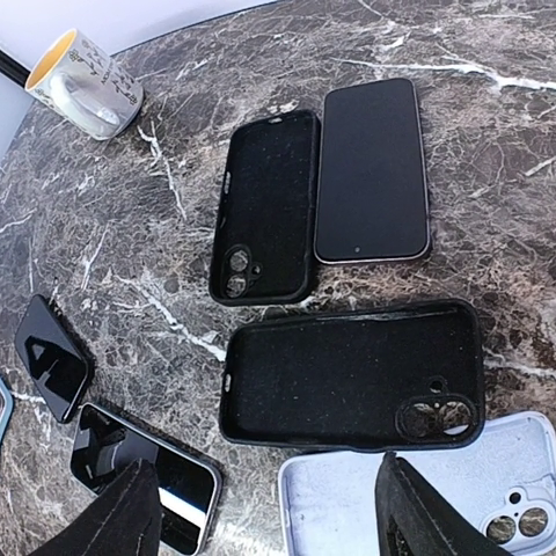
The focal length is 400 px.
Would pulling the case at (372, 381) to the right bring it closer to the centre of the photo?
no
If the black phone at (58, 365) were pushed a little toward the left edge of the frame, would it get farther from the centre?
yes
